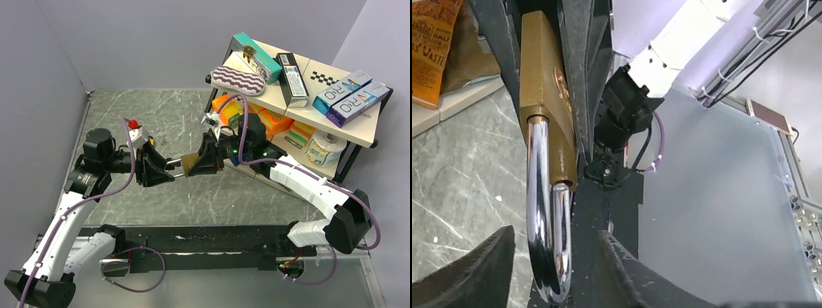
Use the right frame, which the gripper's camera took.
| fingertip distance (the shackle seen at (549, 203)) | 3 centimeters |
